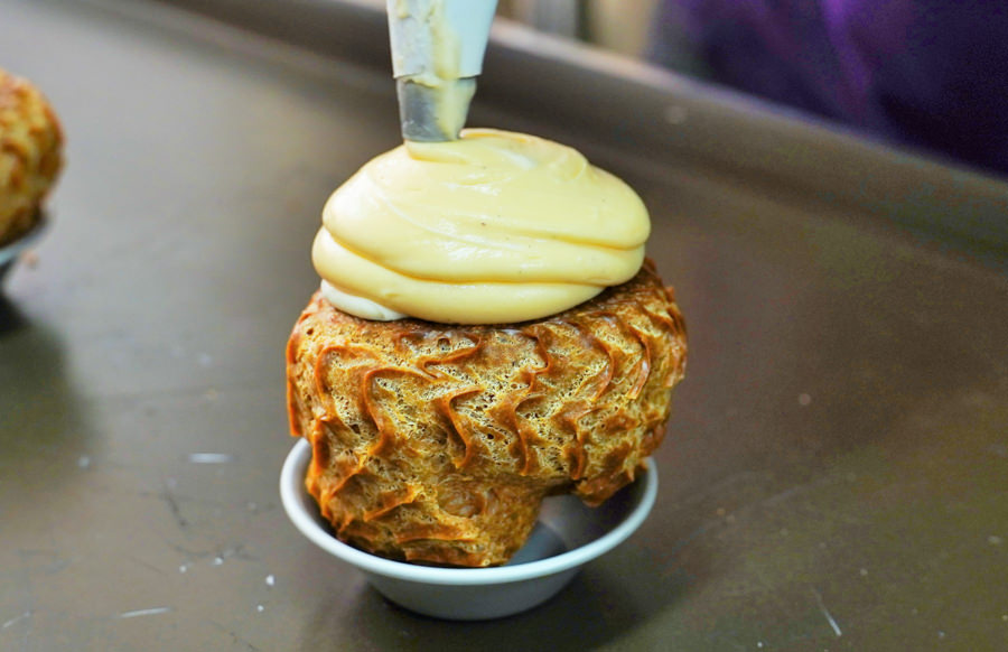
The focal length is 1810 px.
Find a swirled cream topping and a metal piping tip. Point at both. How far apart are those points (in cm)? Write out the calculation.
Swirled cream topping: at (476, 230), depth ≈ 32.8 cm
Metal piping tip: at (434, 109), depth ≈ 34.2 cm
Offset across the image ≈ 2.5 cm
Depth offset = 34.2 − 32.8 = 1.4 cm
Distance = √(offset across the image² + depth offset²) = √(2.5² + 1.4²) = 2.9 cm
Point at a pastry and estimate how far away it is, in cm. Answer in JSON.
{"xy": [478, 345], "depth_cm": 32.7}
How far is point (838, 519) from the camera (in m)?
0.39
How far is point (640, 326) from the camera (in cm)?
33.8
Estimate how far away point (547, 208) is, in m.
0.33
